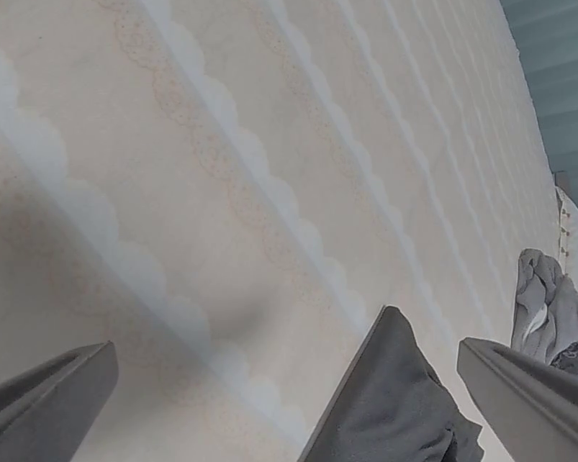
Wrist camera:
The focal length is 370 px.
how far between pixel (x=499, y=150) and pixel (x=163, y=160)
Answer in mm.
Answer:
581 millimeters
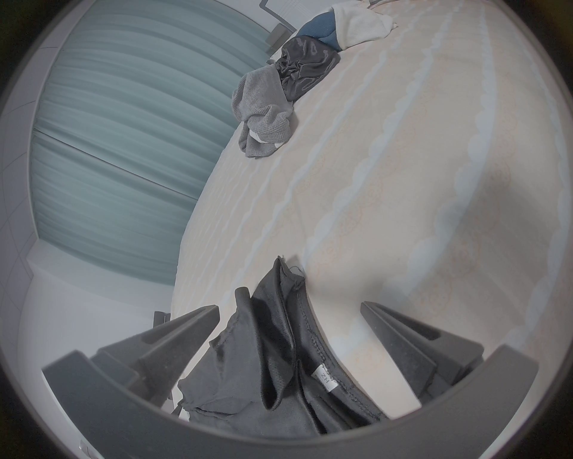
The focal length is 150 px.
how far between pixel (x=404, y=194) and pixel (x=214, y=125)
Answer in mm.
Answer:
1488 millimeters
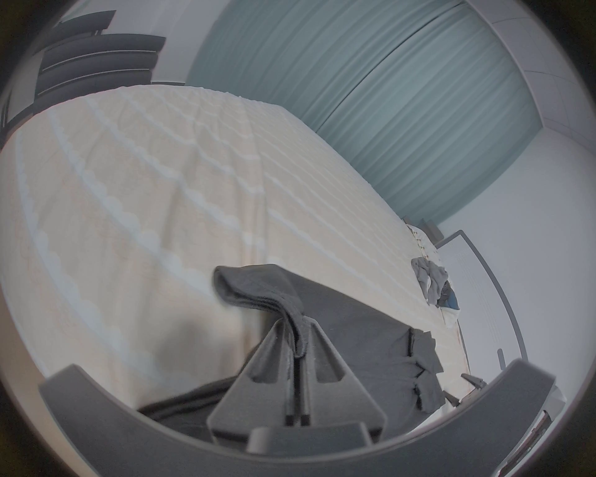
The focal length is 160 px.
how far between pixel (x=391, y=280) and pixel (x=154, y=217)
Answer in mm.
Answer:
479 millimeters
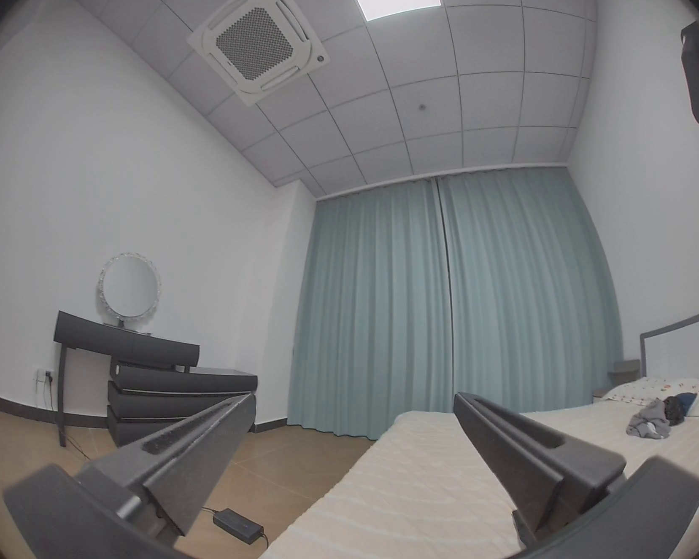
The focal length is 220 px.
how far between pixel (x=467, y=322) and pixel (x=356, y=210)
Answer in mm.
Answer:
1837 millimeters
